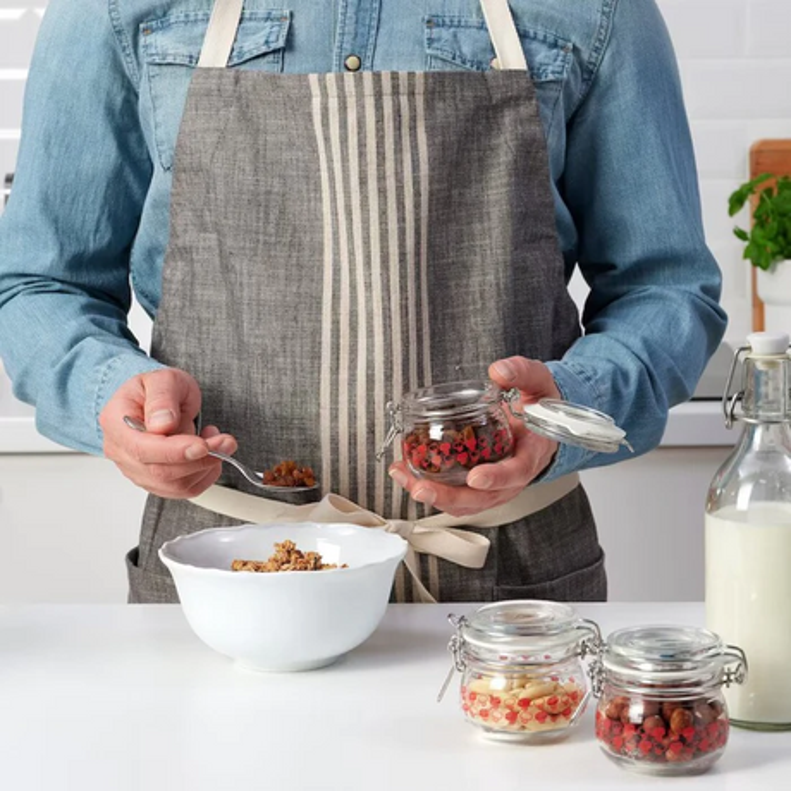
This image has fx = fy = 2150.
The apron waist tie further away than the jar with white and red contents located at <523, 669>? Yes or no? yes
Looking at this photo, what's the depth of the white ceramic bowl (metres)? 1.37 m
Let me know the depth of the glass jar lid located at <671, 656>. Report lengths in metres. 1.21 m
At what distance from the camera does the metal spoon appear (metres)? 1.52 m
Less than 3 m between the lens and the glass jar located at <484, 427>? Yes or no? yes
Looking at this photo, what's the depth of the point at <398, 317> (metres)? 1.64 m
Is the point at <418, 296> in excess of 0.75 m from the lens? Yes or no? yes
